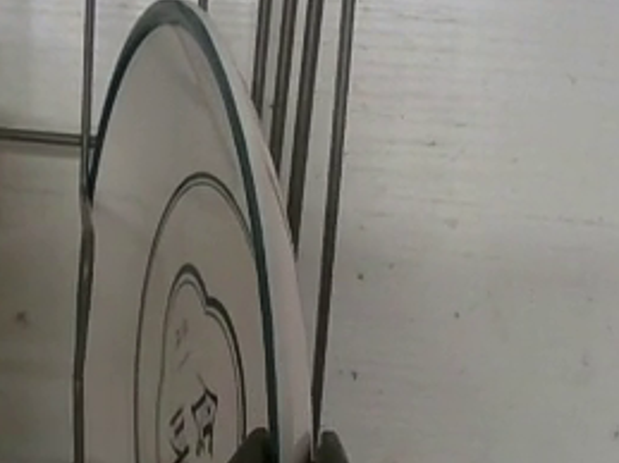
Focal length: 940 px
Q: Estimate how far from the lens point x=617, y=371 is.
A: Roughly 307 mm.
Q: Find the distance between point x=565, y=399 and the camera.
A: Point x=565, y=399 sits about 308 mm away.
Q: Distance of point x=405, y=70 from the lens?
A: That's 295 mm.
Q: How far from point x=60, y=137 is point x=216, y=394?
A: Just about 137 mm.
